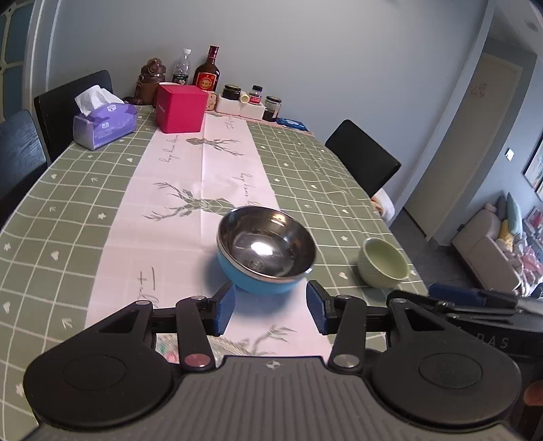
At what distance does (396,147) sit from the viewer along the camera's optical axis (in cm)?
127.0

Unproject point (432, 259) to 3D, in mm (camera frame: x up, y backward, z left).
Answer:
(-315, -2039, -1519)

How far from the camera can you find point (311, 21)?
774mm

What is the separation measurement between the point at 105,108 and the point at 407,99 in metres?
1.333

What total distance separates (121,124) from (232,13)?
638mm

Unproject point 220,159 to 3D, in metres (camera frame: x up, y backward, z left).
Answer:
(0.160, -0.583, 0.123)

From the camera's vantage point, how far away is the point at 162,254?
322 mm

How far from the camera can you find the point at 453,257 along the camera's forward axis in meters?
2.217

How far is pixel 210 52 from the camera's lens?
29.92 inches

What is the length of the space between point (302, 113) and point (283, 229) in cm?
87.5

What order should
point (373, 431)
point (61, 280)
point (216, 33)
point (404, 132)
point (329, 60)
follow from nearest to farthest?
point (373, 431), point (61, 280), point (216, 33), point (329, 60), point (404, 132)

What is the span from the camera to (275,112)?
3.143 ft

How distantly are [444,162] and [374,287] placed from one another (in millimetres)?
2507

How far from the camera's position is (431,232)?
7.410 feet

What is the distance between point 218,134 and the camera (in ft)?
2.302

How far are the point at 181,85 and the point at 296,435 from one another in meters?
0.793

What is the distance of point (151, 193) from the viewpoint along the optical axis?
16.18 inches

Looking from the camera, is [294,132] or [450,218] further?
[450,218]

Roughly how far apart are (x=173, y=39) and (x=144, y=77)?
208mm

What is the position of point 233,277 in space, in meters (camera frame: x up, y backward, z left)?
(-0.060, -0.288, 0.045)

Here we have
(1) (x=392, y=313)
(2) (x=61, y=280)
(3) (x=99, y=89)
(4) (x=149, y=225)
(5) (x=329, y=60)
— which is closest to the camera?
(1) (x=392, y=313)

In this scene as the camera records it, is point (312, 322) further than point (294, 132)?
No

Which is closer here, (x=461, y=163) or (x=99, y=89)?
(x=99, y=89)
